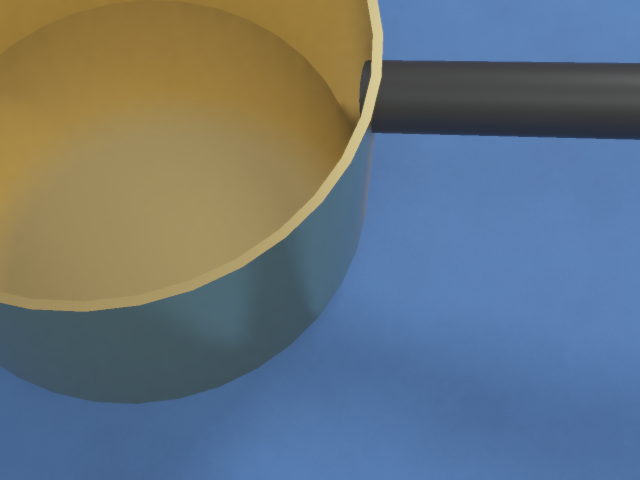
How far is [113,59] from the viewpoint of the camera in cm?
47.4

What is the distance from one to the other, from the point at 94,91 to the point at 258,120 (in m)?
0.06

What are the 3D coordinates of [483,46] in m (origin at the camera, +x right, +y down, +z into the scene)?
(0.063, -0.075, 0.480)

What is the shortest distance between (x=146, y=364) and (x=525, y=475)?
0.13 meters

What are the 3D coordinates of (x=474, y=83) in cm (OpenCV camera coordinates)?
(4.4, -4.5, 35.7)

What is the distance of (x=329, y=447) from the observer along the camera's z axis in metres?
0.42

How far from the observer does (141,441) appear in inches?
16.44

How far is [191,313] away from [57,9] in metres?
0.18

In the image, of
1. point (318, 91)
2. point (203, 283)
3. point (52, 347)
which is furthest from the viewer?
point (318, 91)

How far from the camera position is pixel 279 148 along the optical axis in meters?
0.46

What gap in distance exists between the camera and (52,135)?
1.513 feet

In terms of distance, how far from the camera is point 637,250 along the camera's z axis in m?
0.44

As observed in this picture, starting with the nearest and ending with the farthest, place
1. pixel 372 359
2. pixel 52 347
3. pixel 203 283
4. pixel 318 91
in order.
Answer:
pixel 203 283 < pixel 52 347 < pixel 372 359 < pixel 318 91

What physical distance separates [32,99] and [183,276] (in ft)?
0.31

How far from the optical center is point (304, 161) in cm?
45.6

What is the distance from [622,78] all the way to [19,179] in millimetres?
222

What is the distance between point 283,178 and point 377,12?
9.7 centimetres

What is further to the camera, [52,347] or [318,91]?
[318,91]

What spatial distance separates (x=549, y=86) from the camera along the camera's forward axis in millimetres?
352

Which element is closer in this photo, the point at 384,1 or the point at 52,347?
the point at 52,347

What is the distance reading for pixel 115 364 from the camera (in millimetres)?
380

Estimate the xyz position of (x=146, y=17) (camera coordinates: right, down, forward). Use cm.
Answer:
(-6.7, -8.6, 48.2)

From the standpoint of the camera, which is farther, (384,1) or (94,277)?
(384,1)
